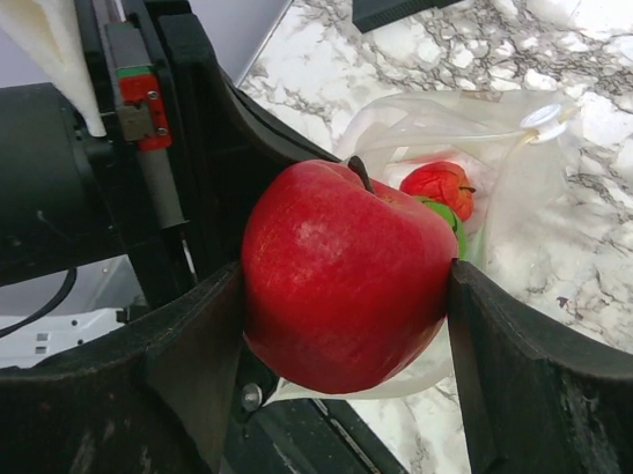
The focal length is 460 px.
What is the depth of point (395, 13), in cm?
52.4
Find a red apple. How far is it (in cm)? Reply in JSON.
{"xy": [347, 263], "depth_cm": 11.9}
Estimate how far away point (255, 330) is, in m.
0.13
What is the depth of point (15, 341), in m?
0.36
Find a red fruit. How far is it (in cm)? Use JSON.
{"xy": [442, 182], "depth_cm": 39.1}
